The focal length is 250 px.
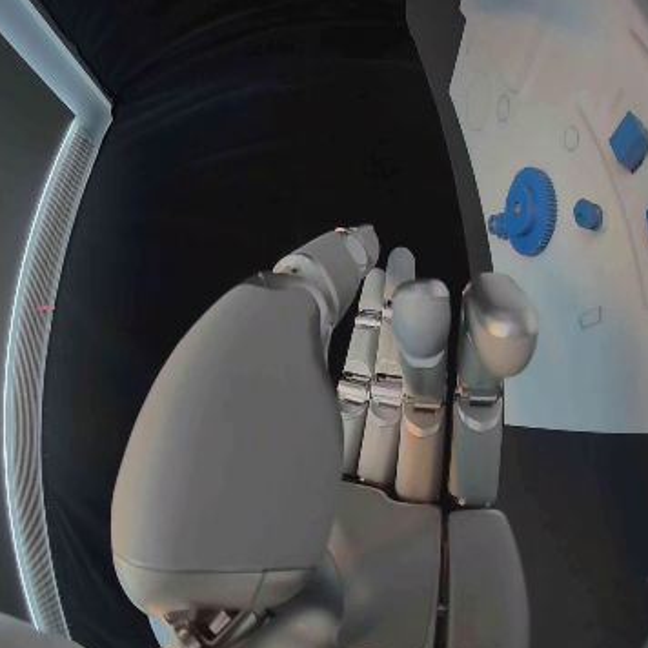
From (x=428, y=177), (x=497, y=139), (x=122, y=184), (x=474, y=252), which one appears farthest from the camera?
(x=122, y=184)

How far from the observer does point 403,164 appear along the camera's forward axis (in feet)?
2.19

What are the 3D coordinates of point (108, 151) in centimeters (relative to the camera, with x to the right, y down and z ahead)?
(-114.7, -76.5, 90.1)

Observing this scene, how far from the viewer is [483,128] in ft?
0.73

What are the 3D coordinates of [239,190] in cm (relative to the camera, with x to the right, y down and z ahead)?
(-26.8, -34.8, 72.7)

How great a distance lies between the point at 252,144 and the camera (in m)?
0.75

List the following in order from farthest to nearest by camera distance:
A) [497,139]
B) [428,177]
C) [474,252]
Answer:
[428,177] > [474,252] > [497,139]

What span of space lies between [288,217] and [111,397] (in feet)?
2.66

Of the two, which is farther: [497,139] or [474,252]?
[474,252]

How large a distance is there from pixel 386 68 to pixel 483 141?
2.510 ft

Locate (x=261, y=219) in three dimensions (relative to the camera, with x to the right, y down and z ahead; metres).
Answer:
(-0.185, -0.251, 0.700)

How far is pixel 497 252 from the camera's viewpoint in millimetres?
227

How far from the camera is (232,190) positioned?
28.77 inches

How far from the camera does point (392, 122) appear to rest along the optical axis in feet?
2.27

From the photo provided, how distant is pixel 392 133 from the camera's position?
0.69 meters

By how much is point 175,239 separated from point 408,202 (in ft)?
2.45

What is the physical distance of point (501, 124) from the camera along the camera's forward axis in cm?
18.7

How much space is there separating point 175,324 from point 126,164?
788 mm

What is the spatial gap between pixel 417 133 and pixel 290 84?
19.20 inches

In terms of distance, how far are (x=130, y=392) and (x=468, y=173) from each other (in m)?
1.00

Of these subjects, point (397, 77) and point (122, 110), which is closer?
point (397, 77)

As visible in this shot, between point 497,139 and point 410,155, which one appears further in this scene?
point 410,155

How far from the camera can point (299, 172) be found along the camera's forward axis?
2.318 ft
